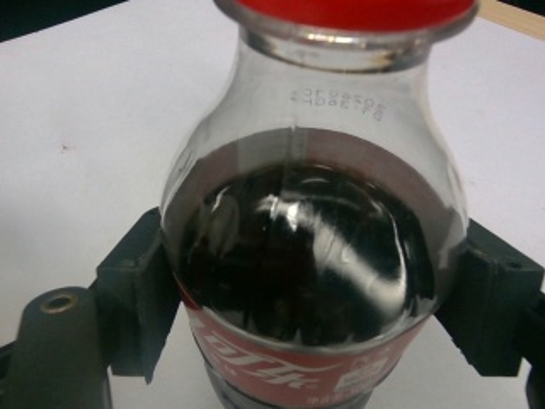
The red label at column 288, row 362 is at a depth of 2.6 in.
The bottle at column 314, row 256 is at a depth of 2.5 in.
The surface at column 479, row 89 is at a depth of 12.1 in.
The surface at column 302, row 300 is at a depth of 2.5 in.
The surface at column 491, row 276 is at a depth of 2.9 in.
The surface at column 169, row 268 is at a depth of 3.3 in.
